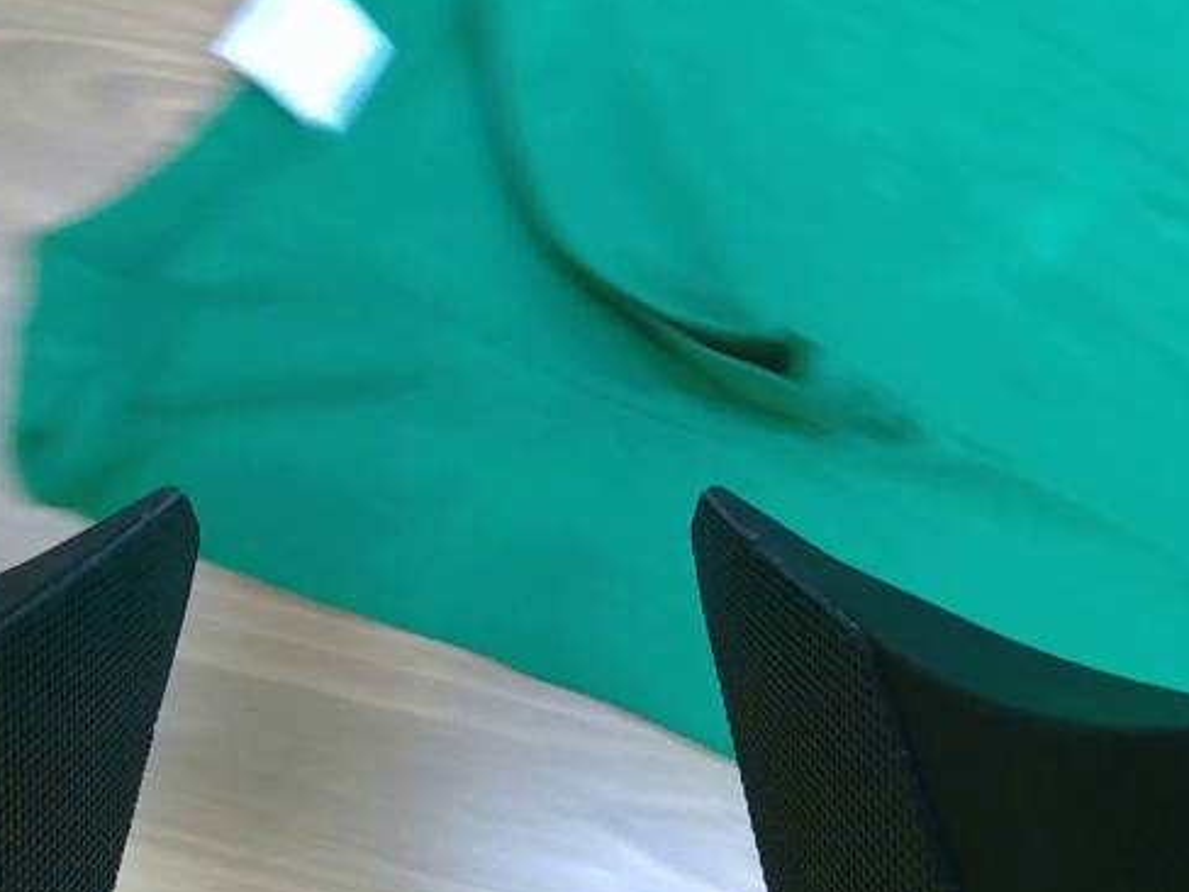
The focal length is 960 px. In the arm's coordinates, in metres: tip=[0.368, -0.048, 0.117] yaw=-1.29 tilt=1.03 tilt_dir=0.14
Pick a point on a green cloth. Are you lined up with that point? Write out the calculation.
Green cloth: pixel (795, 162)
Where the gripper would land if it went straight down: (368, 517)
Gap right in the picture ≈ 0.125 m
Gap up in the picture ≈ 0.104 m
Picture right, in the arm's axes = (cos(yaw), sin(yaw)) = (cos(-1.29), sin(-1.29)) = (0.277, -0.961)
Picture up, in the arm's axes = (-sin(yaw), cos(yaw)) = (0.961, 0.277)
Move = gap right × picture right + gap up × picture up = 0.125 × (0.277, -0.961) + 0.104 × (0.961, 0.277) = (0.135, -0.091) m
New position = tip + move = (0.368, -0.048) + (0.135, -0.091) = (0.503, -0.139) m
Distance to move = √(0.135² + (-0.091)²) = 0.163 m
Lined up (within 0.02 m)? 0.163 ≥ 0.02, so no
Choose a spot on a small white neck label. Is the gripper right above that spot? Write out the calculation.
Small white neck label: pixel (303, 40)
Where the gripper would land if it went straight down: (368, 517)
Gap right in the picture ≈ -0.019 m
Gap up in the picture ≈ 0.124 m
Picture right, in the arm's axes = (cos(yaw), sin(yaw)) = (cos(-1.29), sin(-1.29)) = (0.277, -0.961)
Picture up, in the arm's axes = (-sin(yaw), cos(yaw)) = (0.961, 0.277)
Move = gap right × picture right + gap up × picture up = -0.019 × (0.277, -0.961) + 0.124 × (0.961, 0.277) = (0.114, 0.053) m
New position = tip + move = (0.368, -0.048) + (0.114, 0.053) = (0.482, 0.005) m
Distance to move = √(0.114² + 0.053²) = 0.126 m
Lined up (within 0.02 m)? 0.126 ≥ 0.02, so no
